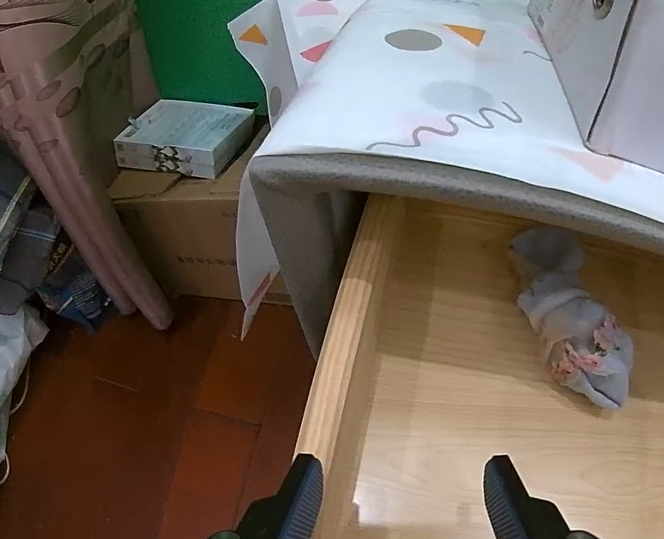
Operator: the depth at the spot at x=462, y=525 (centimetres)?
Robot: 17 centimeters
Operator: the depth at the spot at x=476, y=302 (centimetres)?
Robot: 25 centimeters
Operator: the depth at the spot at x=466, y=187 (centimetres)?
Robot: 13 centimeters
